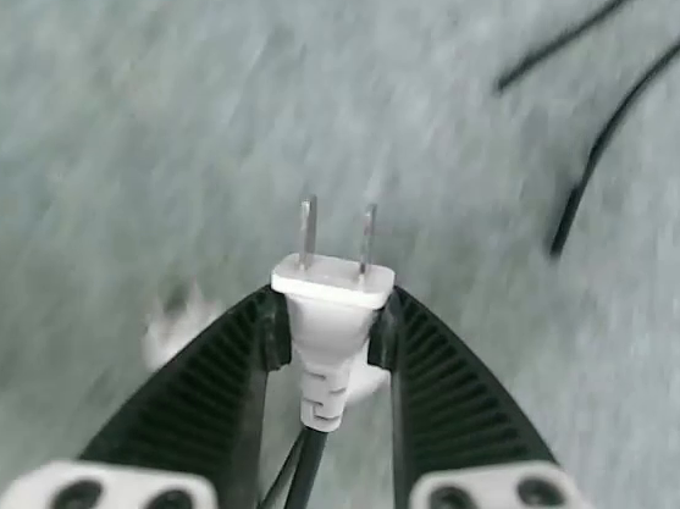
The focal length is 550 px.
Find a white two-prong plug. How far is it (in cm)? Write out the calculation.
Location: (335, 296)
Opposite edges: (289, 321), (385, 299)
Size in the image = √((385 - 289)² + (321 - 299)²) = 98 px
Real size ≈ 2.2 cm
Depth = focal length × real size / size in the image = 550 × 2.2 / 98 = 12.3 cm
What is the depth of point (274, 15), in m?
0.159
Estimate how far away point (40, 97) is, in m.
0.152
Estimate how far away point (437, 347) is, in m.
0.105
